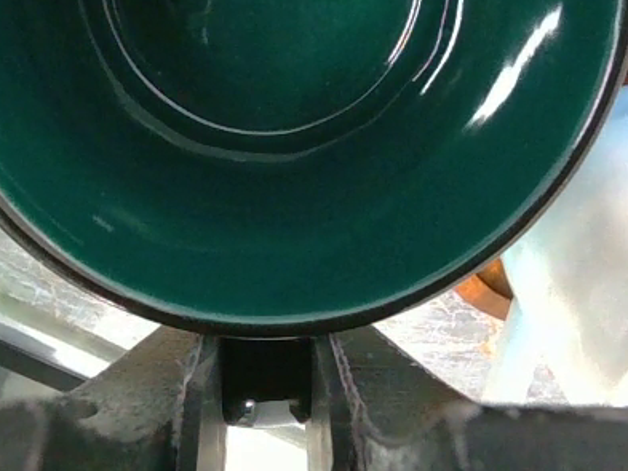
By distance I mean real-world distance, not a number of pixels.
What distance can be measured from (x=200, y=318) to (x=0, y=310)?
16.7cm

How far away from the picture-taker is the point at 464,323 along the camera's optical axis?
0.873 feet

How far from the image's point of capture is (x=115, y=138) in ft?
0.393

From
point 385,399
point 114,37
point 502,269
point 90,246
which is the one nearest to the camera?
point 385,399

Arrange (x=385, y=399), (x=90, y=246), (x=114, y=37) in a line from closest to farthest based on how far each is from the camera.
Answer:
(x=385, y=399) < (x=90, y=246) < (x=114, y=37)

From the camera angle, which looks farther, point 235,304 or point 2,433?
point 235,304

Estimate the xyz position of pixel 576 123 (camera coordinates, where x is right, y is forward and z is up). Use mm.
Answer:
(36, 98, 16)

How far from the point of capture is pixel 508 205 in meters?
0.105

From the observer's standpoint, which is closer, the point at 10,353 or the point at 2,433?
the point at 2,433

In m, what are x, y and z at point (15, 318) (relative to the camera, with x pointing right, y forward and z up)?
(-0.105, 0.239, -0.029)

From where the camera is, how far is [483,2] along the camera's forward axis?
118mm

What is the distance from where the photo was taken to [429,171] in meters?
0.120

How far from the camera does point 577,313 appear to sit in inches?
6.54

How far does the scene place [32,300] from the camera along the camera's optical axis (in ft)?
0.773

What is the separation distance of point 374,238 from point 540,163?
29 mm

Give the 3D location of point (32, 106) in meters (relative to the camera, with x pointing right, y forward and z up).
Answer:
(-0.043, 0.102, 0.020)

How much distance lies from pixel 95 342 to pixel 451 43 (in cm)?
18.0

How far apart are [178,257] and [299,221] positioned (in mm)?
24

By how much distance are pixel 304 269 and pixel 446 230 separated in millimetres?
23

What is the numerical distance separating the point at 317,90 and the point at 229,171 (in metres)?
0.025

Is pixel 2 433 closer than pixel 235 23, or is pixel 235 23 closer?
pixel 2 433

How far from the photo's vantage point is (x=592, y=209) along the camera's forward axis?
172 millimetres

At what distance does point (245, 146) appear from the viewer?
0.443 feet
